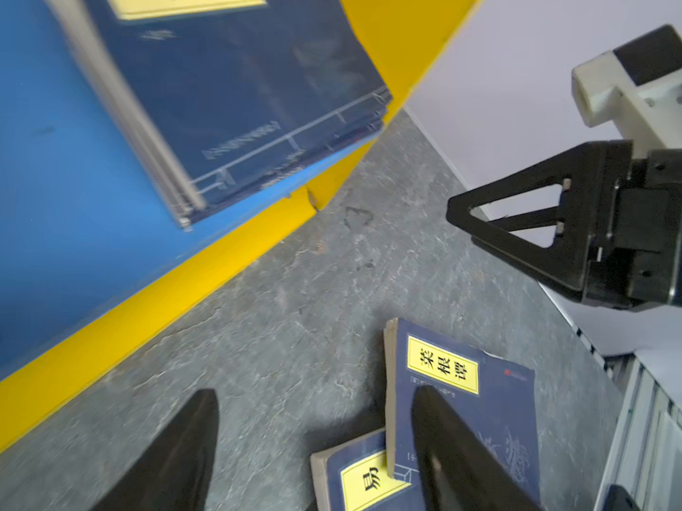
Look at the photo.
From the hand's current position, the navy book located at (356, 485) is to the right.
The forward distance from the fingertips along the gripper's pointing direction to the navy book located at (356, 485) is 8.1 cm.
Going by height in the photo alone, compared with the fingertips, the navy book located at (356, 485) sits lower.
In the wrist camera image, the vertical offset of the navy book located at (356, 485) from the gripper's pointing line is 20.4 cm down.
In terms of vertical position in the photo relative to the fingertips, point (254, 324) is further up.
